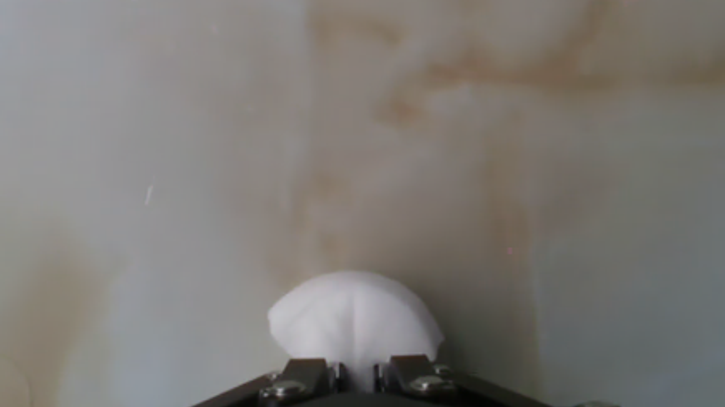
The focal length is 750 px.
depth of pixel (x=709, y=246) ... 276 mm.
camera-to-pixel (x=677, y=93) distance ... 271 mm.
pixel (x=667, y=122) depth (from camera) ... 272 mm.
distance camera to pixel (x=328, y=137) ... 277 mm.
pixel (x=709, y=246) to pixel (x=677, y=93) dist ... 57 mm.
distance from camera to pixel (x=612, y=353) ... 281 mm.
